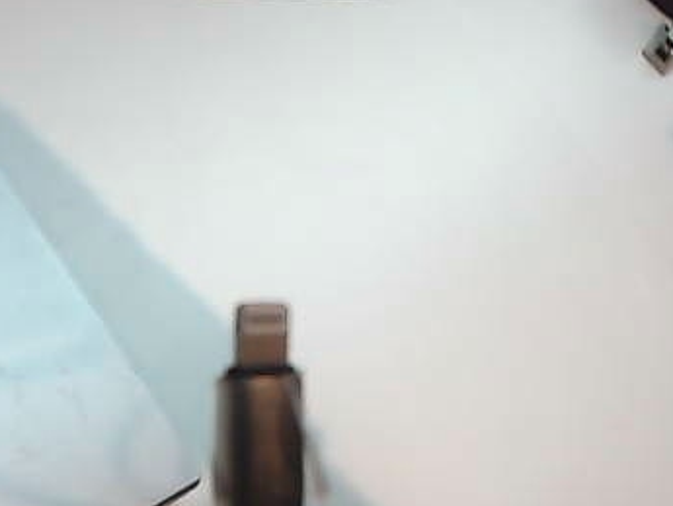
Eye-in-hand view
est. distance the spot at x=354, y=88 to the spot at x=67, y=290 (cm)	31.8
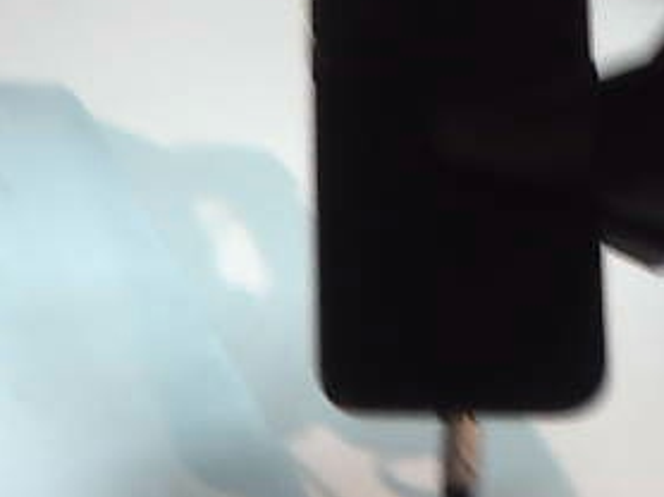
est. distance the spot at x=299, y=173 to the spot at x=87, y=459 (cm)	22.2
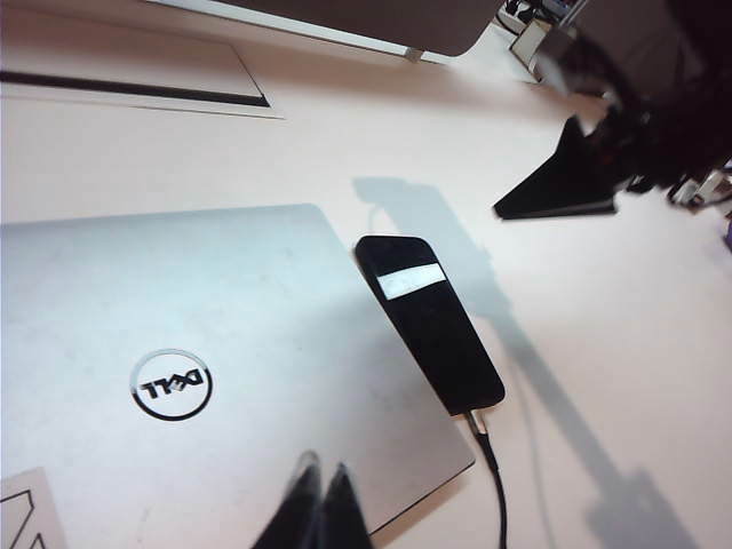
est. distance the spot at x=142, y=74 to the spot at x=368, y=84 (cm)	29.2
